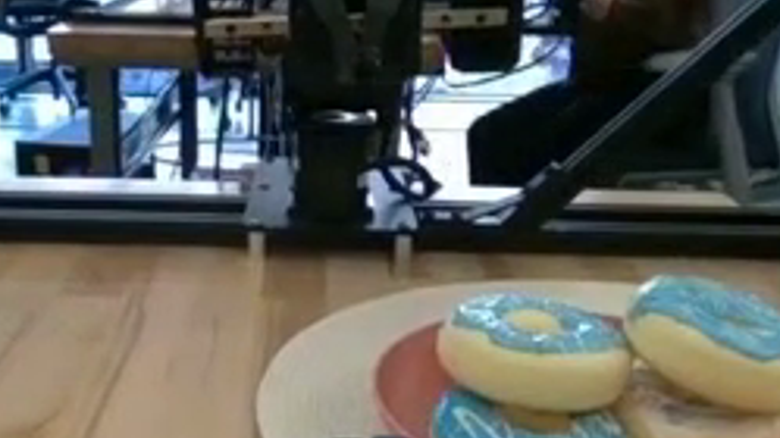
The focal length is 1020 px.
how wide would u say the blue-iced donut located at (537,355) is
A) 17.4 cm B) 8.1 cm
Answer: B
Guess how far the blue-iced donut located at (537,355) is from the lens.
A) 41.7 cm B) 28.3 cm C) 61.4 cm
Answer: A
